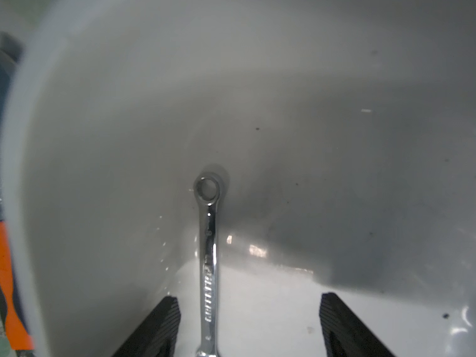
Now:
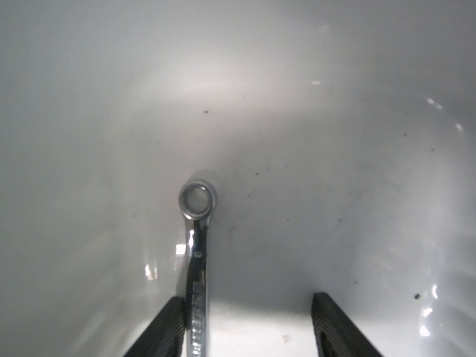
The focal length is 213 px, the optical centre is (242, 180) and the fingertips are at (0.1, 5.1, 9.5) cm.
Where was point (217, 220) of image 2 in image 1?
[258, 219]
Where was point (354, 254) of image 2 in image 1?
[383, 265]
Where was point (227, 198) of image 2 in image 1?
[268, 202]
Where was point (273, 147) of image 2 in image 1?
[313, 162]
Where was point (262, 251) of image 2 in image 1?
[294, 251]
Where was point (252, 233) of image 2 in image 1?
[287, 234]
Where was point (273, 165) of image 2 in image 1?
[311, 177]
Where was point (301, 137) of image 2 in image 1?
[340, 155]
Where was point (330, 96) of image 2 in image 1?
[374, 121]
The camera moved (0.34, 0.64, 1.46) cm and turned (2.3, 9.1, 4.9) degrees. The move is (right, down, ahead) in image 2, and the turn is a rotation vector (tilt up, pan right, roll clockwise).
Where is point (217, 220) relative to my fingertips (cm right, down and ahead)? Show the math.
Same point in image 1: (258, 219)
Lens distortion: small, but non-square pixels can throw off triangulation
Depth: about 8.9 cm
Right of the camera: about -1.0 cm
Down from the camera: about 1.5 cm
Offset = (right, down, depth) - fingertips = (-1.0, 1.5, 8.9) - (0.1, 5.1, 9.5) = (-1.1, -3.6, -0.6) cm
Between the fingers? no
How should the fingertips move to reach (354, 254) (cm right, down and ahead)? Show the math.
Same point in image 1: (383, 265)
Lens distortion: small
Corrected for the turn = (383, 265) rotated by (-2.3, -9.1, -4.9) degrees = (347, 257)
Disparity in x = 347 - 354 = -7 px, too small to triangulate
Depth: about 9.4 cm
Right of the camera: about 4.9 cm
Down from the camera: about 3.0 cm
Offset = (right, down, depth) - fingertips = (4.9, 3.0, 9.4) - (0.1, 5.1, 9.5) = (4.8, -2.1, -0.1) cm
Between the fingers? no
